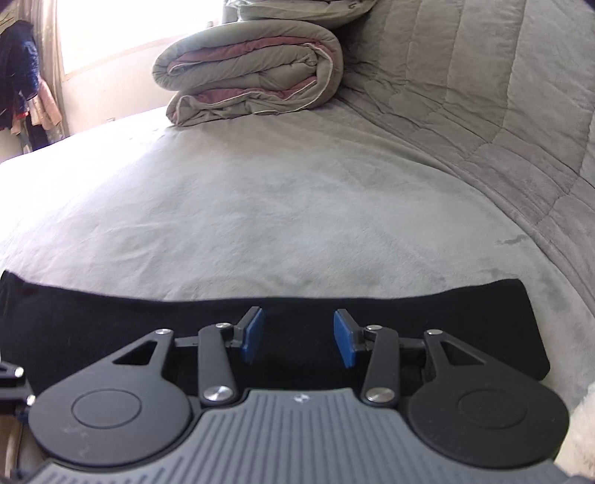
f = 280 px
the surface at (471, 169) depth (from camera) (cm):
29
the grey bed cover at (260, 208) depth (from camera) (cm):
29
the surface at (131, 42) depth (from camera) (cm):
147
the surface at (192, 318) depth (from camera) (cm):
18
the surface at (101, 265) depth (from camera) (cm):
23
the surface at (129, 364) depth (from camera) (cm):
6
